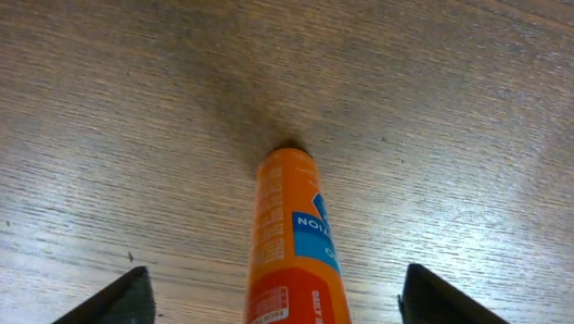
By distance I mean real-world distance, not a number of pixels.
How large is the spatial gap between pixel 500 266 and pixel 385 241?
67 millimetres

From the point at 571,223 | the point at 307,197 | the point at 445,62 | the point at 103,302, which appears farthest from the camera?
the point at 571,223

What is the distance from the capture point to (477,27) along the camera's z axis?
138 mm

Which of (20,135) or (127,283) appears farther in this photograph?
(20,135)

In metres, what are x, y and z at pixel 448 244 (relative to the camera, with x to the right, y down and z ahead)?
(0.084, 0.042, 0.183)

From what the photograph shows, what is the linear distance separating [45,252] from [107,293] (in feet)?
0.45

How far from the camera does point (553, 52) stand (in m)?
0.14

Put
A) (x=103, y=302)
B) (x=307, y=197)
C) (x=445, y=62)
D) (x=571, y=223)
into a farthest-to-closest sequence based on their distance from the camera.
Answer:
1. (x=571, y=223)
2. (x=445, y=62)
3. (x=307, y=197)
4. (x=103, y=302)

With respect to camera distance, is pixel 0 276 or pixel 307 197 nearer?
pixel 307 197

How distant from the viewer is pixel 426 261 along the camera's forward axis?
188 mm

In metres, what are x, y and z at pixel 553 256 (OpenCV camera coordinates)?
(0.142, 0.050, 0.189)

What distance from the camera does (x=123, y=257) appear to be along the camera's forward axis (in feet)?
0.60

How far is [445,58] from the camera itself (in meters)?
0.14

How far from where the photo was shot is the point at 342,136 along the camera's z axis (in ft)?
0.51

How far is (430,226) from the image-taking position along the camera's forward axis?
0.18 meters

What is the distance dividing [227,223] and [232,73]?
74 millimetres

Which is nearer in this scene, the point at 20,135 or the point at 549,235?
the point at 20,135

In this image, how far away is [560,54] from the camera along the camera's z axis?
143 mm

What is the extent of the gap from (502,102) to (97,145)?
0.584 ft

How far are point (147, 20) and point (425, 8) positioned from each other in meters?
0.11

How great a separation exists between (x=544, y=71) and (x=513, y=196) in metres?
0.06

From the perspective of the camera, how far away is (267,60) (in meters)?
0.14

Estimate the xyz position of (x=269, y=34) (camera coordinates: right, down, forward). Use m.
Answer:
(-0.007, -0.050, 0.137)
